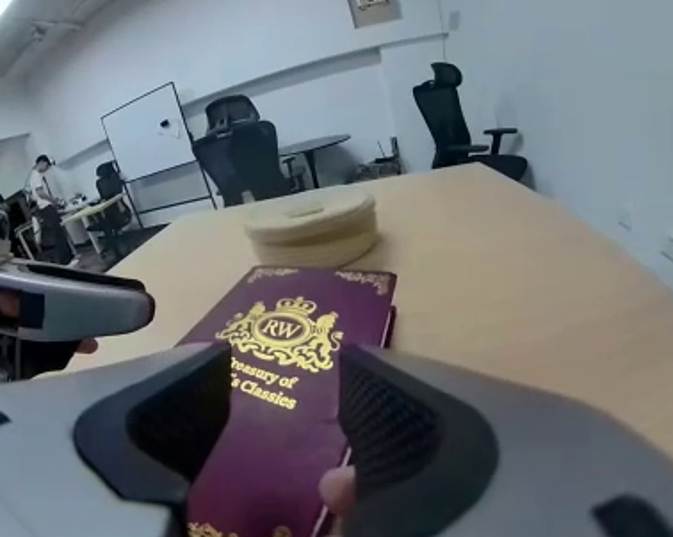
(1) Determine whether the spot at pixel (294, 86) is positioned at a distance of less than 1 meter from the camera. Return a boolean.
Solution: false
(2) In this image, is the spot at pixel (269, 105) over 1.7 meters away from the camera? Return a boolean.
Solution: true
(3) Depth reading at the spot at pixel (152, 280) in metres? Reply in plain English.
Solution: Estimated at 0.47 meters.
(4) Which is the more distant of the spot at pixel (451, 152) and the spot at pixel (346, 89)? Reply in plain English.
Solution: It's the spot at pixel (346, 89).
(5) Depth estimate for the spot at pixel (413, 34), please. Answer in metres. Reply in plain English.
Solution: The camera is 1.84 meters from the spot at pixel (413, 34).
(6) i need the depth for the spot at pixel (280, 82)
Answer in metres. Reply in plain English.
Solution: Its depth is about 2.18 meters.
